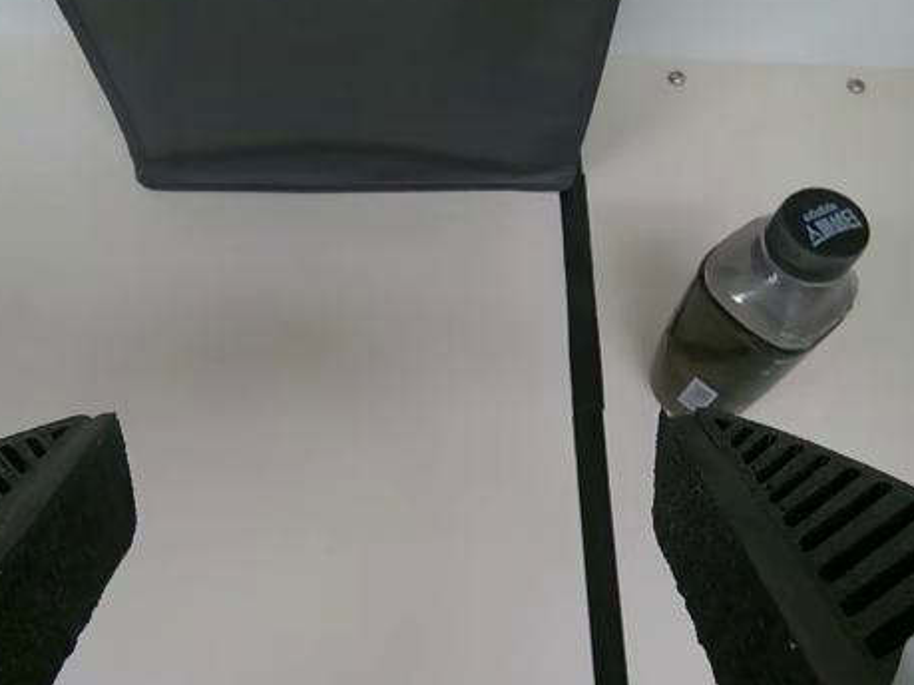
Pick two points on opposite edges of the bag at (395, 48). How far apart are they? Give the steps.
Physical span ≈ 29.0 cm
Edge pixels: (82, 48), (606, 48)
Apparent span = 606 − 82 = 524 px
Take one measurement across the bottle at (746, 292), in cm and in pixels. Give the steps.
Physical span ≈ 6.5 cm
Edge pixels: (709, 253), (805, 355)
Apparent span = √((805 − 709)² + (355 − 253)²) = 140 px
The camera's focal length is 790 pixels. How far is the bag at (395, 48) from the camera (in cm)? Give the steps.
Depth = focal length × physical span / apparent span = 790 × 29.0 / 524 = 43.7 cm
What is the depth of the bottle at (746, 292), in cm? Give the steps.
Depth = focal length × physical span / apparent span = 790 × 6.5 / 140 = 36.7 cm
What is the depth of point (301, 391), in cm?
46.8
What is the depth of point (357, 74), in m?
0.436
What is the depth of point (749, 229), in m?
0.365
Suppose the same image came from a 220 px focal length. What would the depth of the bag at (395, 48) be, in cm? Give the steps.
Depth = focal length × physical span / apparent span = 220 × 29.0 / 524 = 12.2 cm
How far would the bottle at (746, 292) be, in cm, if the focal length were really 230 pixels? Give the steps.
Depth = focal length × physical span / apparent span = 230 × 6.5 / 140 = 10.7 cm
